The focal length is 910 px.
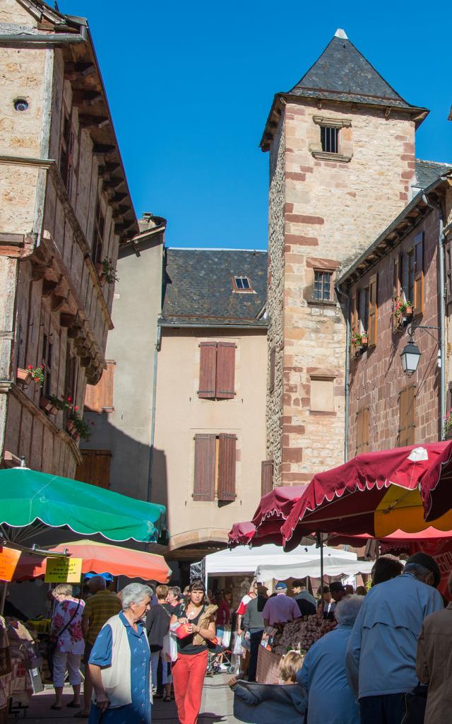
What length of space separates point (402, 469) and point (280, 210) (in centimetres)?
1935

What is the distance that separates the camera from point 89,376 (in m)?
18.9

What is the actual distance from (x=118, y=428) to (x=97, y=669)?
20692 mm

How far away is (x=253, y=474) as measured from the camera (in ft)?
84.2

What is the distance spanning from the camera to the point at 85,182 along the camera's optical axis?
15.0 meters

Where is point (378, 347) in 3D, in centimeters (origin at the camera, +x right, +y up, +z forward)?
(337, 32, 2003)

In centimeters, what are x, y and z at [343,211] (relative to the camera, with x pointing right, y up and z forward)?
(307, 391, 2370)

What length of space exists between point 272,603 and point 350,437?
43.2ft

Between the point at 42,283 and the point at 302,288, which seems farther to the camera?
the point at 302,288

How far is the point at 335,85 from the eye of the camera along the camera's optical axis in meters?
24.5

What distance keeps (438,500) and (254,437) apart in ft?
67.9

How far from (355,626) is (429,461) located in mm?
1046

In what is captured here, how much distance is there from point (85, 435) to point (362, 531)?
8.70m

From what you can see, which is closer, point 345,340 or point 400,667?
point 400,667

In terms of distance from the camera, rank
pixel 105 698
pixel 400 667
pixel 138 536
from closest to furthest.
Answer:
1. pixel 400 667
2. pixel 105 698
3. pixel 138 536

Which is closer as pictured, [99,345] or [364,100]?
[99,345]

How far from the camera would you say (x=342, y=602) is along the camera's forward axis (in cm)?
533

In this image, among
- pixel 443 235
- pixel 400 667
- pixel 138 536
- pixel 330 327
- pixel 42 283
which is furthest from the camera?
pixel 330 327

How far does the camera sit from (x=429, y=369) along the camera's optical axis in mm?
16609

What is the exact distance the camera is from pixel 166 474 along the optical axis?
25828mm

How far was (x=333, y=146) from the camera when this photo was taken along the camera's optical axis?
24.3m

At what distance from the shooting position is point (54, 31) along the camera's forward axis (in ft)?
40.9

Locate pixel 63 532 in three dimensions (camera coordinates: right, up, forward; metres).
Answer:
(-1.64, -1.72, 9.15)
